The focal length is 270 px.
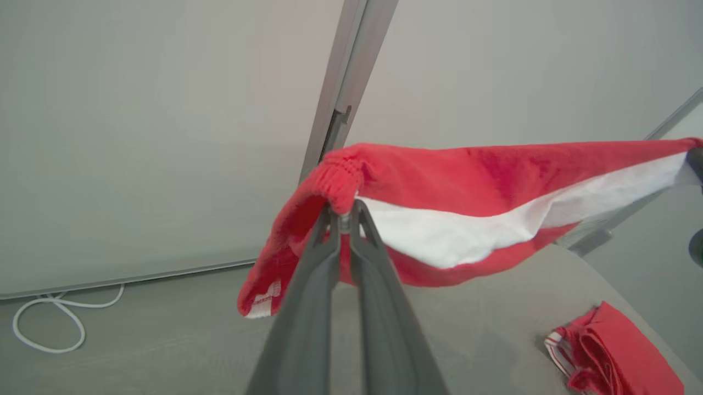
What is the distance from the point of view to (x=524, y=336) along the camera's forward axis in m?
0.410

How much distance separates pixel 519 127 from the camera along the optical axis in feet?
1.761

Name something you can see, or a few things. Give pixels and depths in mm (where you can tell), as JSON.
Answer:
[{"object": "metal post", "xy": [340, 94], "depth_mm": 387}, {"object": "red garment", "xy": [495, 186]}]

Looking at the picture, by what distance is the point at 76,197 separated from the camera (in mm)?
387

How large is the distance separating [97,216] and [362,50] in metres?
0.486

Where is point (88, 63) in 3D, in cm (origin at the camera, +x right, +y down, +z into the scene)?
(-28.2, -13.7, 27.8)

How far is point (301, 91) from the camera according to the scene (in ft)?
1.205

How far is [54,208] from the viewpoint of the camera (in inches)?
15.37

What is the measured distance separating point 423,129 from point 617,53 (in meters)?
0.381

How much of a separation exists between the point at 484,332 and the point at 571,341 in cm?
15.9

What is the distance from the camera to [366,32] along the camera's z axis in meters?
0.337

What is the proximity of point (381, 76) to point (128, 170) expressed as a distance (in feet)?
1.276

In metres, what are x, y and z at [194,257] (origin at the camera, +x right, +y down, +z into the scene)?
(-0.323, 0.138, 0.558)

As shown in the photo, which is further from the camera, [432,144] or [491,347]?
[432,144]

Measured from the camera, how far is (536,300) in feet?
1.606

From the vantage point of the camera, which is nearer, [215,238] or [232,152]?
[232,152]

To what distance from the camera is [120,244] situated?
480 millimetres

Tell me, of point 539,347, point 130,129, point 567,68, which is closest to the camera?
point 130,129
